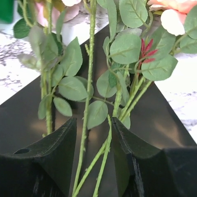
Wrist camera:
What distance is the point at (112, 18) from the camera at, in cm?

The depth is 17.1 cm.

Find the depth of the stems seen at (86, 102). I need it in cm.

The depth is 22.3 cm.

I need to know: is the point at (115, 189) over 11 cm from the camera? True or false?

True.

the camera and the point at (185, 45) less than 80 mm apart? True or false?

False.

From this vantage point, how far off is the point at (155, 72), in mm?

Roughly 184 mm.

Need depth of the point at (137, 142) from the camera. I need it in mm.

The camera is 86 mm from the point at (137, 142).

